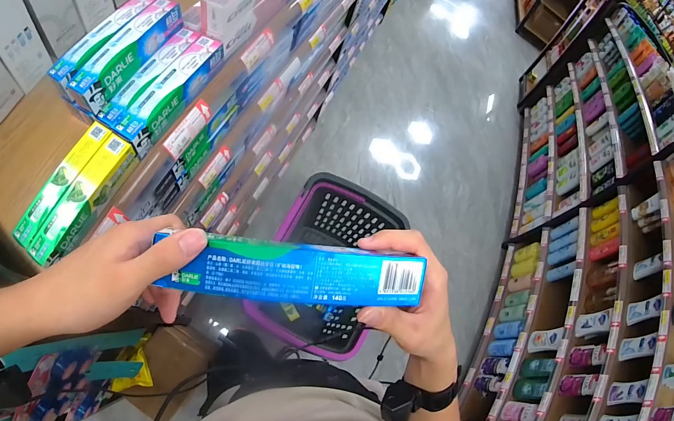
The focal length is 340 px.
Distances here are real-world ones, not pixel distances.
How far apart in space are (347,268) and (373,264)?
1.9cm

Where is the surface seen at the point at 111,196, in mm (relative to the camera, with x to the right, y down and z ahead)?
(-273, -13, 348)

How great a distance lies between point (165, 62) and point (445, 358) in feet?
1.612

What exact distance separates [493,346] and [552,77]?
1978 mm

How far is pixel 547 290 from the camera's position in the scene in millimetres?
1490

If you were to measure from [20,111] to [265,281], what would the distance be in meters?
0.498

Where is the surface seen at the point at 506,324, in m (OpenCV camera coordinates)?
(0.931, 0.617, 1.594)

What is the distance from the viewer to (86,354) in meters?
0.477

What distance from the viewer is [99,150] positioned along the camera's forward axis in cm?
32.1

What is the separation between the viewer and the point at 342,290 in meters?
0.237

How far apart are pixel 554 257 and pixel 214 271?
1.807 m

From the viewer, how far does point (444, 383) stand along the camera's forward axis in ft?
1.092

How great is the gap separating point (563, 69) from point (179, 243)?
2760 mm

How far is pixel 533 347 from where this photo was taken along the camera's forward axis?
1294mm

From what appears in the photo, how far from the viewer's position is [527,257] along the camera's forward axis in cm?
167.9

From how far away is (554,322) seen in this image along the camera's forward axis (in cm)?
155.7

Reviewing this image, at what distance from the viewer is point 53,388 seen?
39.6 centimetres

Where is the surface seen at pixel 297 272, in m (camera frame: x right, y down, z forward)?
(-0.026, 0.042, 0.228)
